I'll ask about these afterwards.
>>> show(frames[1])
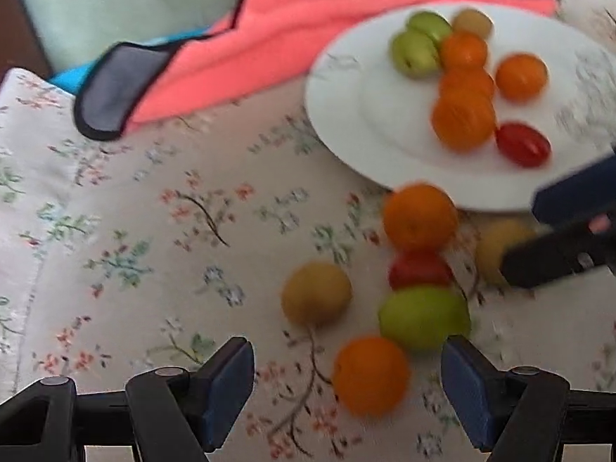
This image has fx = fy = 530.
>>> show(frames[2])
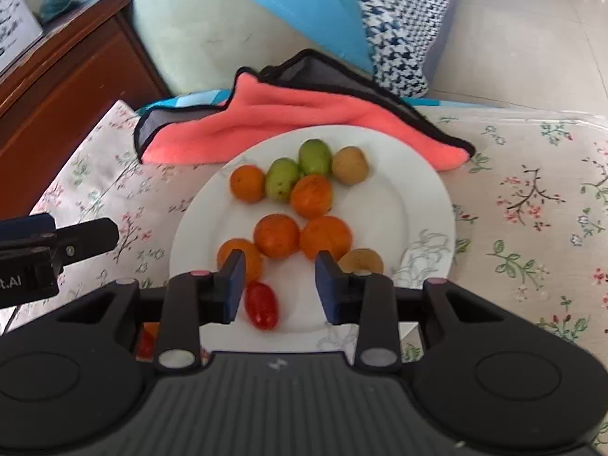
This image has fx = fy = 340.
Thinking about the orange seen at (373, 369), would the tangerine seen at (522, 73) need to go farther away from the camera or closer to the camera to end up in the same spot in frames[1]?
closer
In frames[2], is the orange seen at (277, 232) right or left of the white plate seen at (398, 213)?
left
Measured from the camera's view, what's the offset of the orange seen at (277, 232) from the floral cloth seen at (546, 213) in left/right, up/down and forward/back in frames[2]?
0.19 metres to the left, 0.01 metres down and 0.04 metres forward
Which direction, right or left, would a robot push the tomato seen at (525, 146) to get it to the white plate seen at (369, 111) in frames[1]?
left
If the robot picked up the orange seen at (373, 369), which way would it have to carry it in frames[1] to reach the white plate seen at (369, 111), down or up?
up
